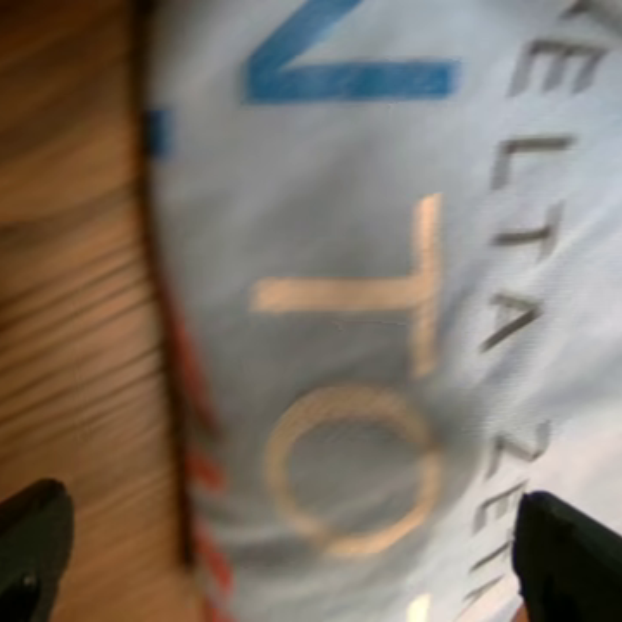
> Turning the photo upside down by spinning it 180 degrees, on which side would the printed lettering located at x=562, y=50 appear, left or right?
left
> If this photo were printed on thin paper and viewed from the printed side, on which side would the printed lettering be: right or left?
right
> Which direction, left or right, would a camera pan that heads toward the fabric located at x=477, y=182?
right
